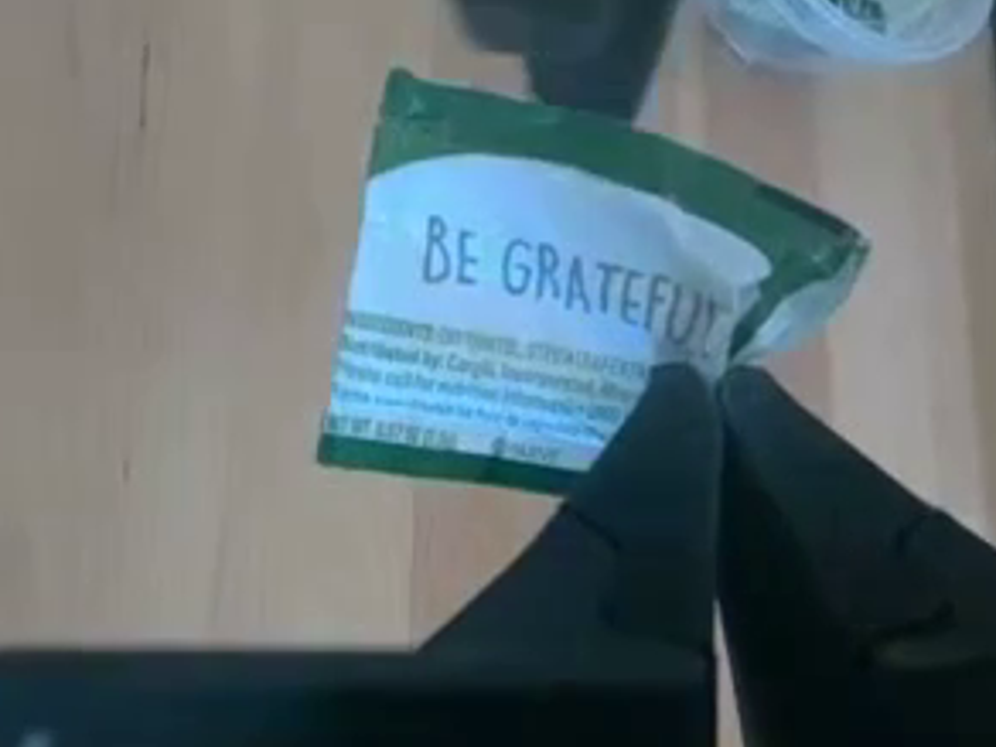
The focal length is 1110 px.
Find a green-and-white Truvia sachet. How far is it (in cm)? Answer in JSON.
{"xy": [581, 257], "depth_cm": 11.0}
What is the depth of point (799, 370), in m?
0.349
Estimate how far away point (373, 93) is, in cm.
29.3
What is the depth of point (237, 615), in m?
0.245
